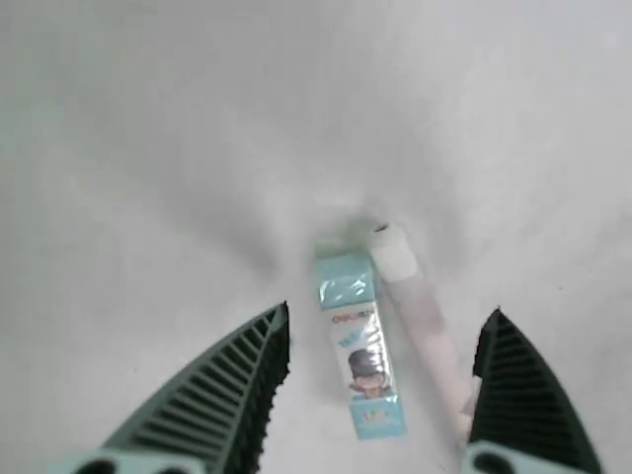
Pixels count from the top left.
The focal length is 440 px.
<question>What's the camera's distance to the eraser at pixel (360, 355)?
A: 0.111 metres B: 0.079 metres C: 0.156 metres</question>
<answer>C: 0.156 metres</answer>
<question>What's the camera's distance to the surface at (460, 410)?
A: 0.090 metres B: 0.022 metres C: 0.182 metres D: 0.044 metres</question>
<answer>C: 0.182 metres</answer>
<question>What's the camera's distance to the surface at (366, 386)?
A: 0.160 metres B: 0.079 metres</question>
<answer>A: 0.160 metres</answer>
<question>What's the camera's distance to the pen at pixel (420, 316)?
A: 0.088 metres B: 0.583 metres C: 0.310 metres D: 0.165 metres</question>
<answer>D: 0.165 metres</answer>
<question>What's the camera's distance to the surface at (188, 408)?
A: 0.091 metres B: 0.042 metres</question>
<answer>A: 0.091 metres</answer>
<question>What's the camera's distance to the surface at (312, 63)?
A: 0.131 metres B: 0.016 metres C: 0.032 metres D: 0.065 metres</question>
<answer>A: 0.131 metres</answer>
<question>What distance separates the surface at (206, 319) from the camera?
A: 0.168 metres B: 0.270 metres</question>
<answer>A: 0.168 metres</answer>
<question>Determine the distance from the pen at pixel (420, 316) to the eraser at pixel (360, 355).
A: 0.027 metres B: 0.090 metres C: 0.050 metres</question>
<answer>A: 0.027 metres</answer>
